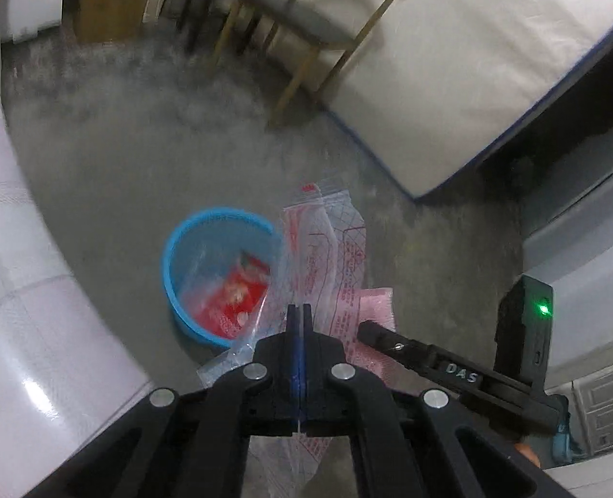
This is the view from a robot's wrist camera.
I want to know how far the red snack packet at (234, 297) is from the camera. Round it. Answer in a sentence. From where the picture was taken, the red snack packet at (234, 297) is about 60 centimeters away.
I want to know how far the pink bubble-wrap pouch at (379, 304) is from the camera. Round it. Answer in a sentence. From where the picture was taken, the pink bubble-wrap pouch at (379, 304) is about 24 centimeters away.
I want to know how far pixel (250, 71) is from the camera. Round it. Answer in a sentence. From where the picture was taken, pixel (250, 71) is about 117 centimeters away.
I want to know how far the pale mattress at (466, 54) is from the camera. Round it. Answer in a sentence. From where the picture was taken, the pale mattress at (466, 54) is about 85 centimeters away.
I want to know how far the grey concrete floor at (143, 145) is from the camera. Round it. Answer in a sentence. From where the picture was taken, the grey concrete floor at (143, 145) is about 74 centimeters away.
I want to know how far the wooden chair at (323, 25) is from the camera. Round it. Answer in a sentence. From where the picture was taken, the wooden chair at (323, 25) is about 81 centimeters away.
